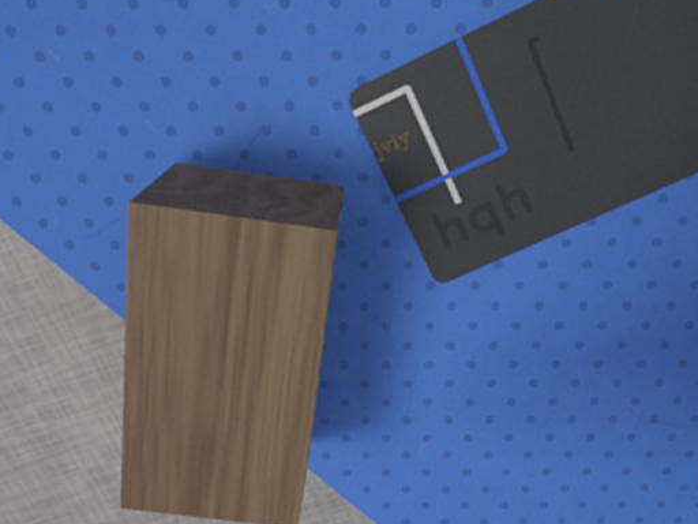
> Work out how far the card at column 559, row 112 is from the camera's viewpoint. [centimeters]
18.0 centimeters.
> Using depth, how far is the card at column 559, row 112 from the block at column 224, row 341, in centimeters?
9.4 centimeters.
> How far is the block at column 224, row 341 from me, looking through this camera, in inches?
6.4 inches.
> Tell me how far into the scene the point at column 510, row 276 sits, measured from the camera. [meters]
0.195 meters.
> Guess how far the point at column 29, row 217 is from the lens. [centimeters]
19.5 centimeters.
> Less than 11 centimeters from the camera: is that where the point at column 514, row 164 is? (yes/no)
No.
